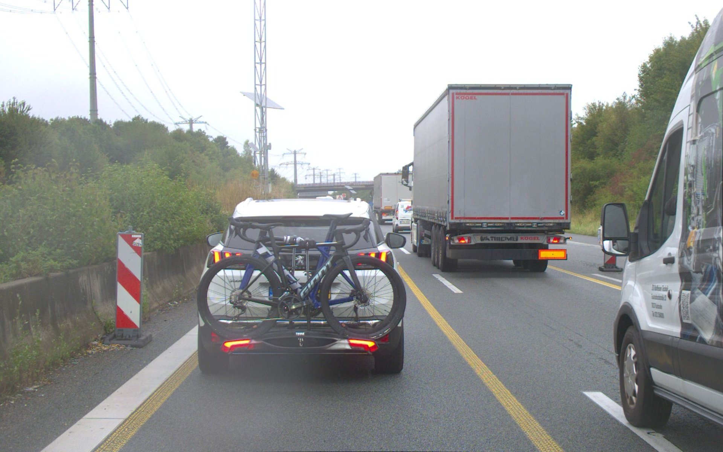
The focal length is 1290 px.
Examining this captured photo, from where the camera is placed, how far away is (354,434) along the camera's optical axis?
8735mm

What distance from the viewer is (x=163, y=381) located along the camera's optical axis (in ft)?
36.6

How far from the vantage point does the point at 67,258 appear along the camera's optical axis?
1332 centimetres

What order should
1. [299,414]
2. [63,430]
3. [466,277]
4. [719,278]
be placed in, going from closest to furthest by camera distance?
[719,278] < [63,430] < [299,414] < [466,277]

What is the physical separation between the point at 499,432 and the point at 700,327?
6.06 feet

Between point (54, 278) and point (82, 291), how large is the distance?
103cm

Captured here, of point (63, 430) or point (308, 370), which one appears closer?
point (63, 430)

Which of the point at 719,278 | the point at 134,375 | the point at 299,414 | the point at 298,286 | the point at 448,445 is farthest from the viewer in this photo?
the point at 134,375

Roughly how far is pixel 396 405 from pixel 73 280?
465 cm

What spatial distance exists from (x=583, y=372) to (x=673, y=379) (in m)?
3.72

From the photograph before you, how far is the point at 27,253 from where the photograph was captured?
13.4 m

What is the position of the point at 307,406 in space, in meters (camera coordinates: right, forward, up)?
(-0.39, 9.82, -1.40)

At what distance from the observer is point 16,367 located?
997 centimetres

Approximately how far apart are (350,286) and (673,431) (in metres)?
3.30

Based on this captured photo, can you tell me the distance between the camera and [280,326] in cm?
995

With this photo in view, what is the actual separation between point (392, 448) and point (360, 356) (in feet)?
6.42

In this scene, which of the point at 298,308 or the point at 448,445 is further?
the point at 298,308

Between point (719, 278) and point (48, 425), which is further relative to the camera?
point (48, 425)

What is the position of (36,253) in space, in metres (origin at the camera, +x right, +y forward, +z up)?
(-3.44, 13.75, -0.34)

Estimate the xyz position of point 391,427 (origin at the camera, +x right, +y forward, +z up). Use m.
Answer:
(0.22, 8.83, -1.40)

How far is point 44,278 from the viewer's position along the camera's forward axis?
12.4m

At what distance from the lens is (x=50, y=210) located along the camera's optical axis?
1368 centimetres

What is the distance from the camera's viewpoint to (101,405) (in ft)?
31.9
